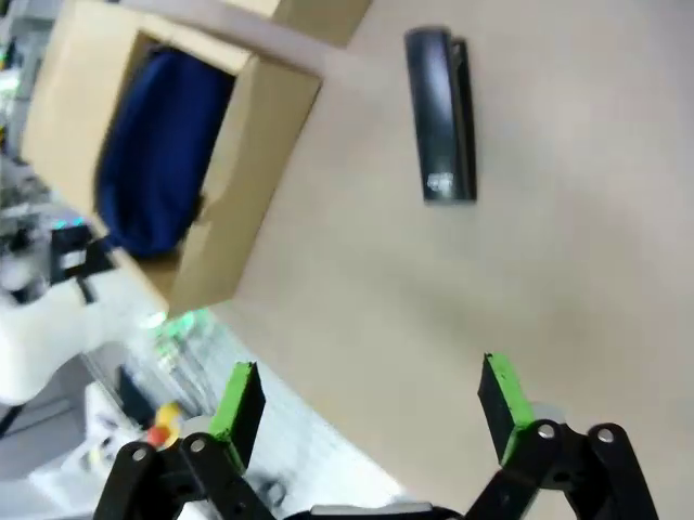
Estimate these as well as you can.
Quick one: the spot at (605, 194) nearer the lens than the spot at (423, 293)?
yep

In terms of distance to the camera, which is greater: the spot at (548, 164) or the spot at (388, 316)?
the spot at (388, 316)

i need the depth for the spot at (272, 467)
about 0.639 meters

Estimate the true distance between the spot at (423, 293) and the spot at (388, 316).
about 0.037 meters

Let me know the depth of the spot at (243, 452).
about 0.110 meters

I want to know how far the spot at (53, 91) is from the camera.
about 0.372 meters

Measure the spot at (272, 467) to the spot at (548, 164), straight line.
about 0.644 meters

